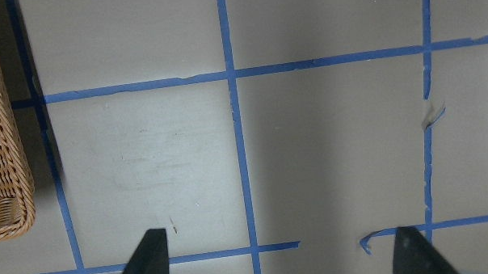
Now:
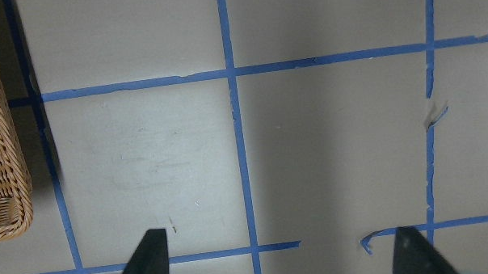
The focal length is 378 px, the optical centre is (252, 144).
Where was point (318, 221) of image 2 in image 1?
[318, 222]
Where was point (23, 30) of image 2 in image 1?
[26, 32]
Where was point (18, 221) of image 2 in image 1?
[20, 221]
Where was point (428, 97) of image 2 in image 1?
[426, 98]
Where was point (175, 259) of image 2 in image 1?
[176, 259]
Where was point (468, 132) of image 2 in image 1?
[465, 133]
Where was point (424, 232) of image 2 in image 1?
[423, 232]
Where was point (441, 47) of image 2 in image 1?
[438, 49]
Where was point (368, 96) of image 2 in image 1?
[367, 97]
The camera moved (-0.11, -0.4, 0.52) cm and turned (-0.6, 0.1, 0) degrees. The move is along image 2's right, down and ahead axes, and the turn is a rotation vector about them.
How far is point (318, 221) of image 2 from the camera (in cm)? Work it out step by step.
In image 1: (318, 222)
Lens distortion: small
Corrected for the turn = (318, 222) rotated by (0.6, -0.1, 0) degrees = (317, 218)
Parallax in y = 218 - 221 = -3 px, too small to triangulate
Estimated depth ~ 49.9 cm
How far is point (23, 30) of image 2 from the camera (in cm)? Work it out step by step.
In image 1: (26, 32)
Lens distortion: small
Corrected for the turn = (26, 32) rotated by (0.6, -0.1, 0) degrees = (24, 28)
Parallax in y = 28 - 30 = -2 px, too small to triangulate
Estimated depth ~ 42.5 cm
